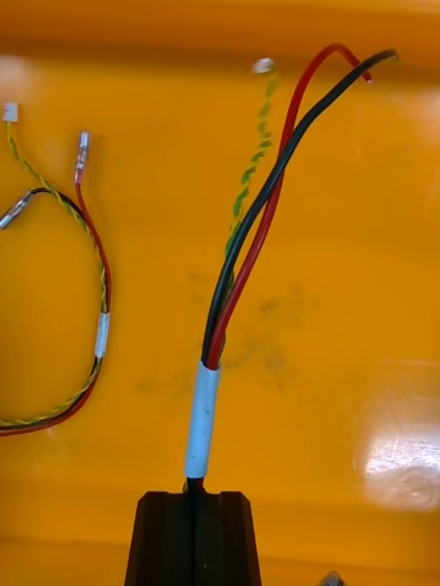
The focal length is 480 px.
**How far back from the lens is point (106, 224)? Roughly is fine. Tell me briefly.**
Somewhere near 22 centimetres.

**From the camera, how far is point (88, 456)? Roughly is fine. Answer in a sentence.**
The depth is 26 centimetres.

**Which of point (113, 156) and point (320, 561) is the camera farther from? Answer in a sentence.**
That would be point (320, 561).

